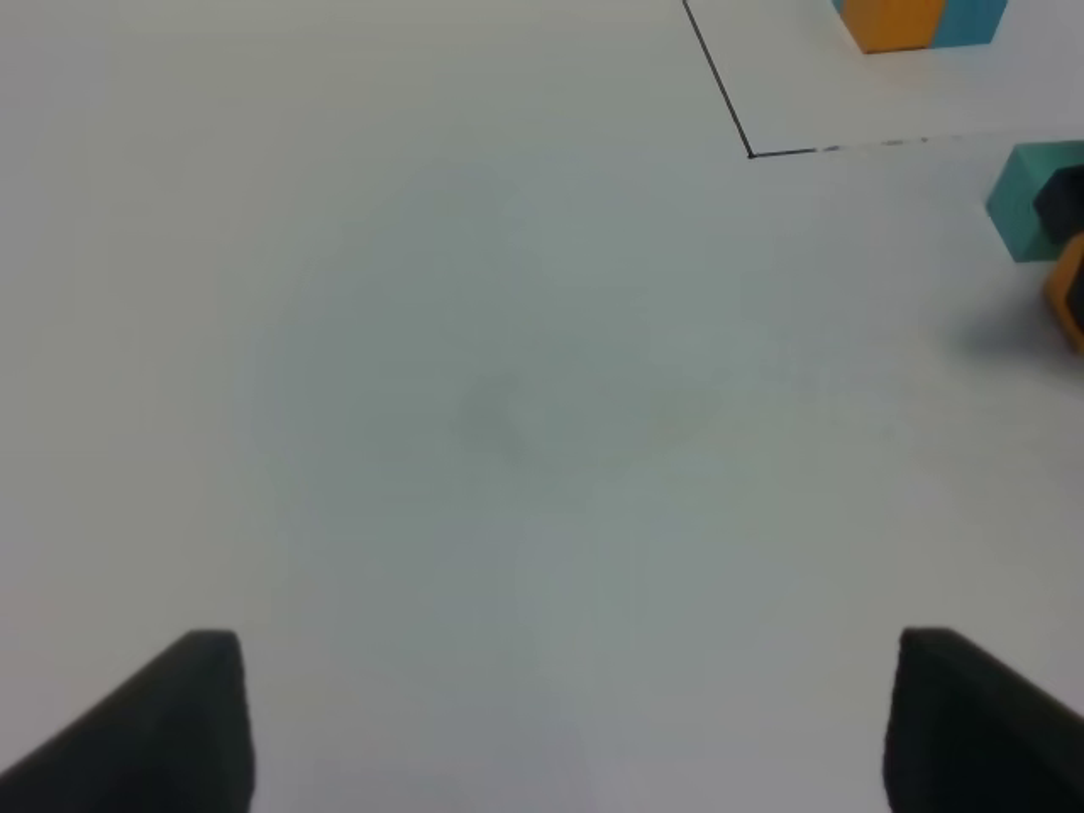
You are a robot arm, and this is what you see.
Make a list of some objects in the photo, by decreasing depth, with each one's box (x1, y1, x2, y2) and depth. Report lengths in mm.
teal block: [987, 142, 1084, 263]; 494 mm
orange block: [1045, 234, 1084, 352]; 454 mm

